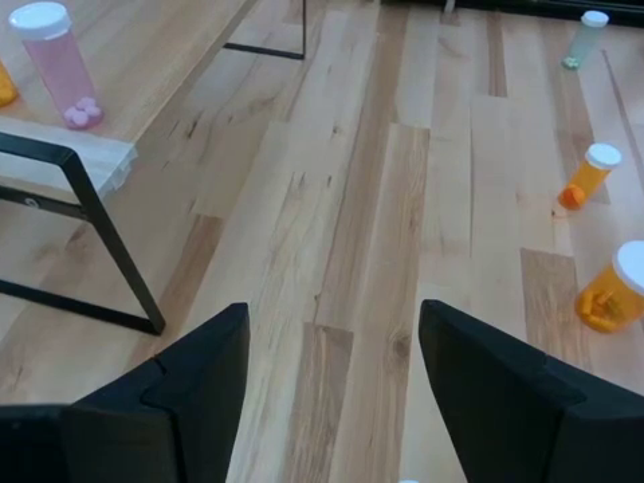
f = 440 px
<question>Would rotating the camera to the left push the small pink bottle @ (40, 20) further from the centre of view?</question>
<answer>no</answer>
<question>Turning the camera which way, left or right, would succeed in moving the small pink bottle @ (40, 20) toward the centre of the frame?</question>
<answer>left</answer>
